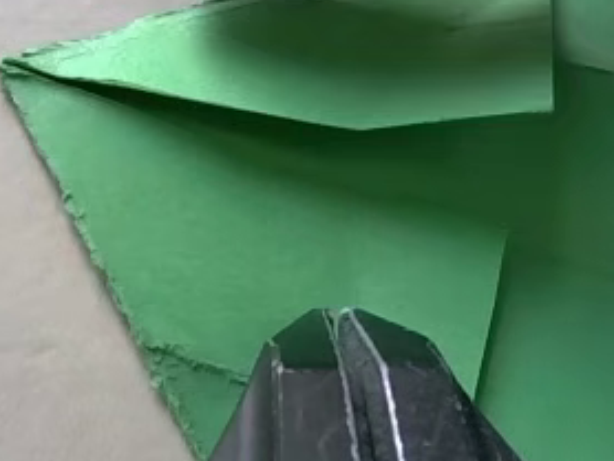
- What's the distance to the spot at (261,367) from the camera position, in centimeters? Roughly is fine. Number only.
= 9
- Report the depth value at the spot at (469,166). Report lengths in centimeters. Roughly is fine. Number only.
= 12
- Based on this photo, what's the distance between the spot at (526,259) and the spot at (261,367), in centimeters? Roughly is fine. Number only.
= 5
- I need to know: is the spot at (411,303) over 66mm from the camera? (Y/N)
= Y
